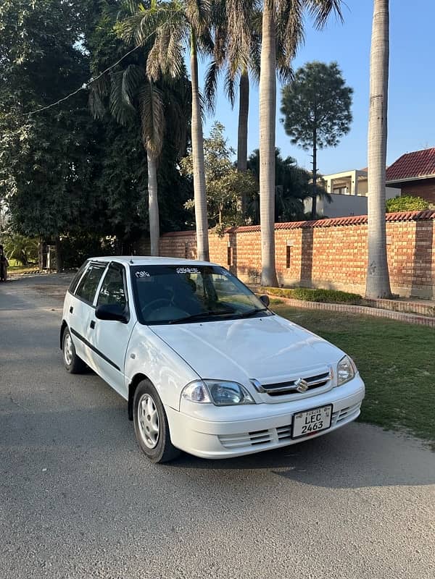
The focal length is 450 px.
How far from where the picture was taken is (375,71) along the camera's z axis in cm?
1085

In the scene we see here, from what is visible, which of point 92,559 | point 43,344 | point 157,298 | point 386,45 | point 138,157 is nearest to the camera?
point 92,559

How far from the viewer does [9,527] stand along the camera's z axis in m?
2.80

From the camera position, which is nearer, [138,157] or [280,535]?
[280,535]

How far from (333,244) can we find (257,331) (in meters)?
11.1

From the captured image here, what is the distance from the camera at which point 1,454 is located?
3.79 metres

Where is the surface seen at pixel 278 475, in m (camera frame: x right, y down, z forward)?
(0.46, 1.41, 3.43)

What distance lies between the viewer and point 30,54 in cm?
2186

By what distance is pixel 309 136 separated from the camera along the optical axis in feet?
122

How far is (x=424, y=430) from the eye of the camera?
4188 millimetres

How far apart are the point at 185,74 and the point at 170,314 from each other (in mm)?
21932

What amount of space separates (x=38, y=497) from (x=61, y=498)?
0.16m

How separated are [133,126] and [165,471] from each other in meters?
22.4

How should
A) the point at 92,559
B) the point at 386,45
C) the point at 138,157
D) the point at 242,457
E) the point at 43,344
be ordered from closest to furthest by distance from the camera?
1. the point at 92,559
2. the point at 242,457
3. the point at 43,344
4. the point at 386,45
5. the point at 138,157

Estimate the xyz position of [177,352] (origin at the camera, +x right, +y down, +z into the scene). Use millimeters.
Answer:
(-307, 487, 3518)

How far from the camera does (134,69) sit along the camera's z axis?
20.9 metres

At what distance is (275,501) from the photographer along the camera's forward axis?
308 centimetres

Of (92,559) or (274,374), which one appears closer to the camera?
(92,559)

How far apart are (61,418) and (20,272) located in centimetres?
2850

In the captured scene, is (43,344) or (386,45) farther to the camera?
(386,45)

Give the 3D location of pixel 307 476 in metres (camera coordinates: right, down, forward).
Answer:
(0.67, 1.41, 3.41)

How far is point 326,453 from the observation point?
3.78m

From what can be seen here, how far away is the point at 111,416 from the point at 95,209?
72.2ft
